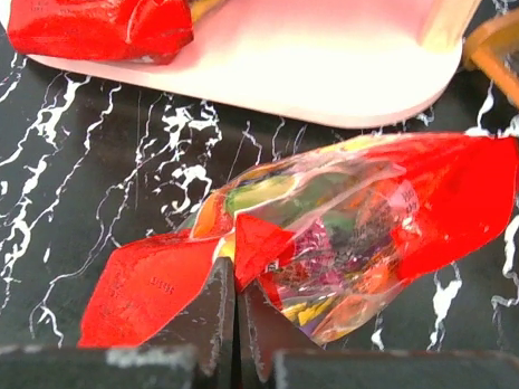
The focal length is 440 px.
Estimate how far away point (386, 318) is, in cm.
27.4
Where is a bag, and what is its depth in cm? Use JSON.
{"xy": [92, 3], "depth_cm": 27.6}
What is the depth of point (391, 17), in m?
0.353
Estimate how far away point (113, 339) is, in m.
0.168
